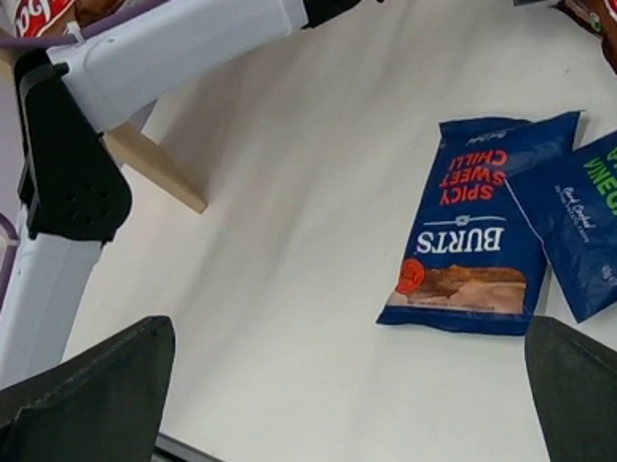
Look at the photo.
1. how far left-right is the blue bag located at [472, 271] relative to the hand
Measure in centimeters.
It's 9.2cm to the right.
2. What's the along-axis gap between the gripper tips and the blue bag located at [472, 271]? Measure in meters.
0.208m from the fingertips.
